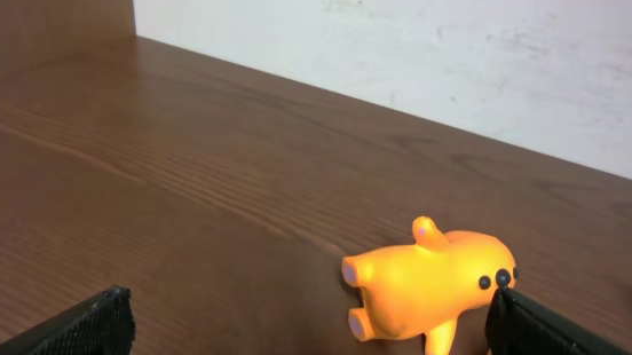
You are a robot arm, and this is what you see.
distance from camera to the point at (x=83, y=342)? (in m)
0.074 meters
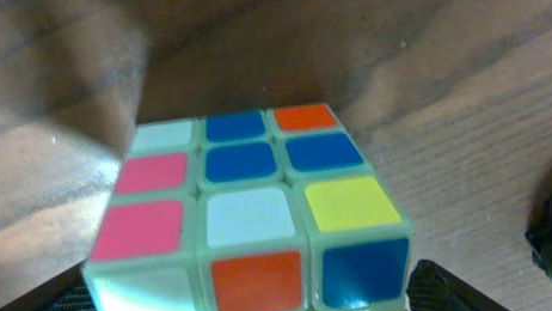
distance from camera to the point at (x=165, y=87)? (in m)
0.105 meters
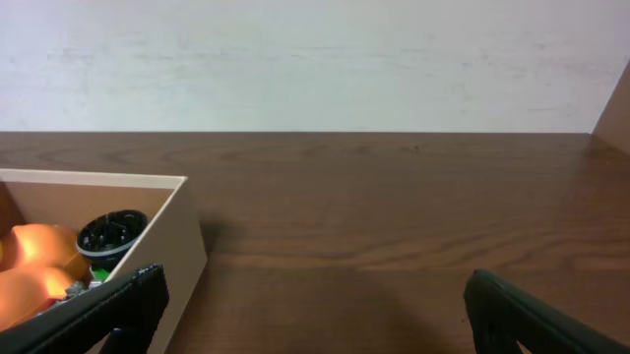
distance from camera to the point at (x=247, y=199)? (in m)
0.423 meters
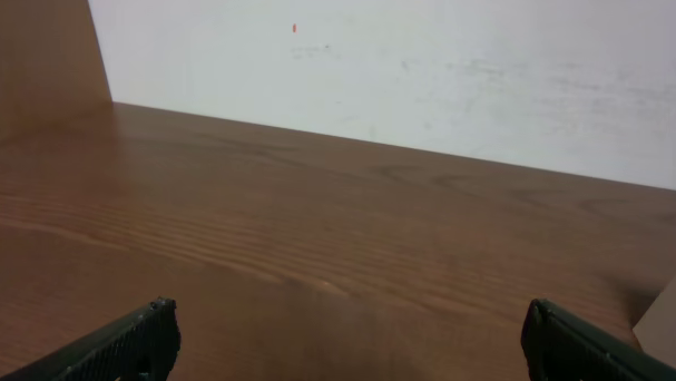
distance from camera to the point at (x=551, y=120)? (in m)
0.547 meters
